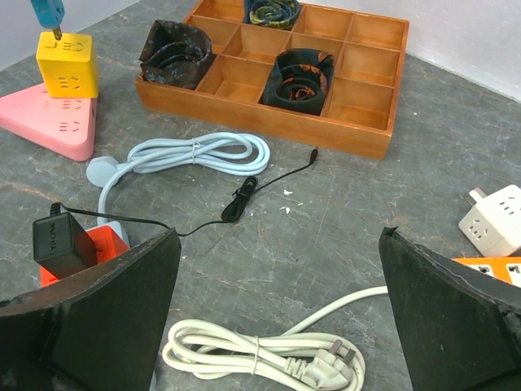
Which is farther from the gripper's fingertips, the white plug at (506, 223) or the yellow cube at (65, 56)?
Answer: the yellow cube
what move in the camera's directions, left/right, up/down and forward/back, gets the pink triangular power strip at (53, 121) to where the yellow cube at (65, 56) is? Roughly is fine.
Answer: right by 2 cm, up by 8 cm, back by 1 cm
